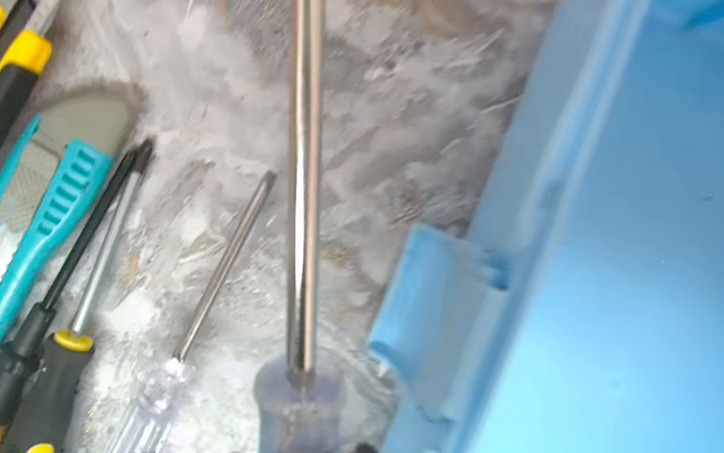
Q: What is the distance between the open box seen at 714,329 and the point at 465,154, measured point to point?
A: roughly 108 millimetres
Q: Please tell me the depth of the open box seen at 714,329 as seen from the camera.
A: Estimated at 219 millimetres.
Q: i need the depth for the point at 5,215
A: I'd estimate 180 millimetres.
